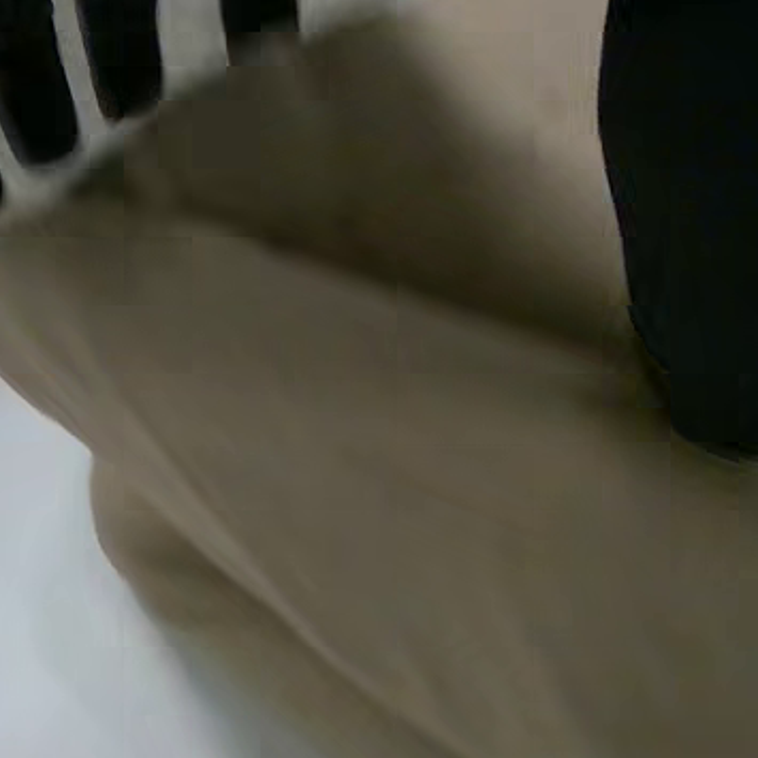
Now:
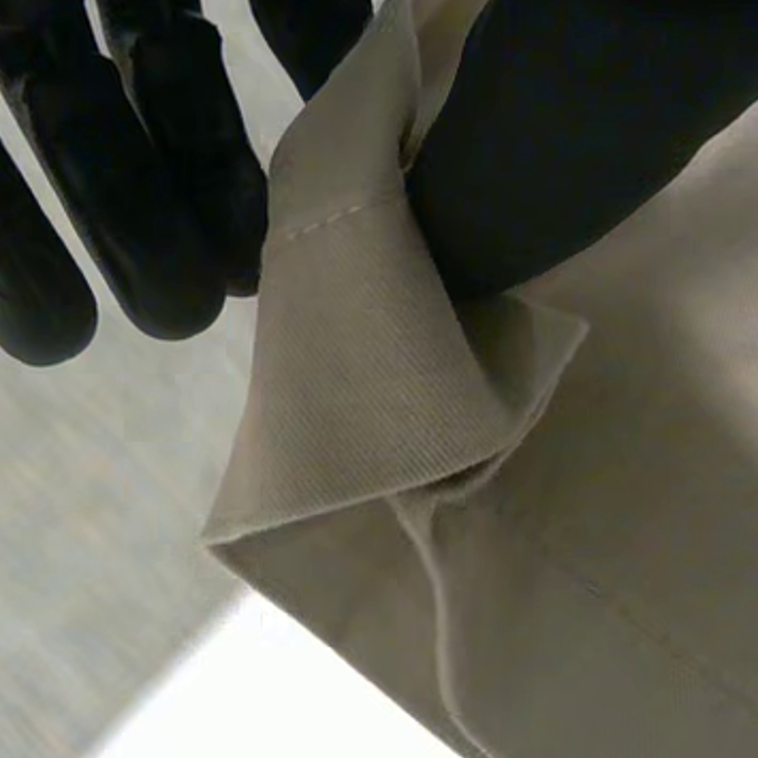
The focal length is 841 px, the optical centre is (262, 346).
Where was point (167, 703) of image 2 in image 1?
out of view
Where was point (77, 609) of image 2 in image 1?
out of view
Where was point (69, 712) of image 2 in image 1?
out of view
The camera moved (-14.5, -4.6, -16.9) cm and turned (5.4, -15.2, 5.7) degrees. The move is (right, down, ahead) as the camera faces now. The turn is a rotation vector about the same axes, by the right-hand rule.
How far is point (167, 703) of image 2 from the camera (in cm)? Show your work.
In image 1: out of view, so can't triangulate
Estimated depth ≈ 74.5 cm
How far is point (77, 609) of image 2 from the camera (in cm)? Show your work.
In image 1: out of view, so can't triangulate
Estimated depth ≈ 75.9 cm
